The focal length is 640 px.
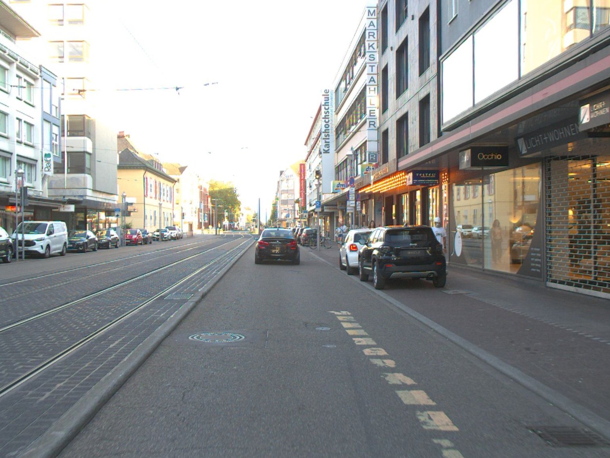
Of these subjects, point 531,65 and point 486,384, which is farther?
point 531,65

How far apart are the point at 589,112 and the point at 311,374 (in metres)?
6.92

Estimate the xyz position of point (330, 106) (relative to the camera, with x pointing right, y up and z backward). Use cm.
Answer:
(253, 1160, -6401)

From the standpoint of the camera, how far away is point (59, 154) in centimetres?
4981

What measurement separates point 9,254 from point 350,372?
88.9ft

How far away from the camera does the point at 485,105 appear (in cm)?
1759

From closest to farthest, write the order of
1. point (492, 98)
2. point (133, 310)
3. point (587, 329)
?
point (587, 329) < point (133, 310) < point (492, 98)

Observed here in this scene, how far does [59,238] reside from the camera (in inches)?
1439

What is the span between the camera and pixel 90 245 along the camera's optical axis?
4329cm

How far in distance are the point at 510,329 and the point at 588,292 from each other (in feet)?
16.0

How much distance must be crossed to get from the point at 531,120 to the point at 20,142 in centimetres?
3810

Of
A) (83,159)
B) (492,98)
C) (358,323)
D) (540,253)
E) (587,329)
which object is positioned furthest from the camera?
(83,159)

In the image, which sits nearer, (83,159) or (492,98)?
(492,98)

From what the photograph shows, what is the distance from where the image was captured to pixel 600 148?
576 inches

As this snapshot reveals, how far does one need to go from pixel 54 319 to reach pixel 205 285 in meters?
5.87

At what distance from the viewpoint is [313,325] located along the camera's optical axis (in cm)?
1043

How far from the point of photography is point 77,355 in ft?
24.3

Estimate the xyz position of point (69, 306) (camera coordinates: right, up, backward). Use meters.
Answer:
(-4.46, -1.41, -12.11)

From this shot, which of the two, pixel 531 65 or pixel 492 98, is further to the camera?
pixel 492 98

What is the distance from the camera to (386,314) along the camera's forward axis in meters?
11.8

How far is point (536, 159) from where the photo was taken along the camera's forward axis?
16426 millimetres

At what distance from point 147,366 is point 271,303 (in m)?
6.27

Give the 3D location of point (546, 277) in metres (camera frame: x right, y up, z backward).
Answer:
(5.88, -1.12, -15.88)
